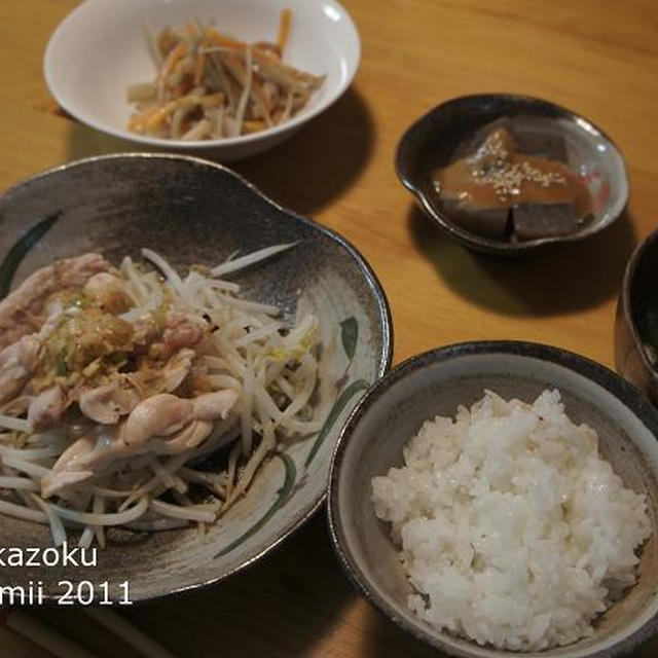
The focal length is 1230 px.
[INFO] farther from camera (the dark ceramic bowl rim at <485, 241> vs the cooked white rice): dark ceramic bowl rim
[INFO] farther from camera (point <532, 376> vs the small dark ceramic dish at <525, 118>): small dark ceramic dish at <525, 118>
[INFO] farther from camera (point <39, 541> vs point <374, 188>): point <374, 188>
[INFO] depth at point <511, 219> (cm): 52.4
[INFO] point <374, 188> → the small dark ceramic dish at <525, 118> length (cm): 7.7
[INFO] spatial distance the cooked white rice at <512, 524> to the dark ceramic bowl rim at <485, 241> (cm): 15.3
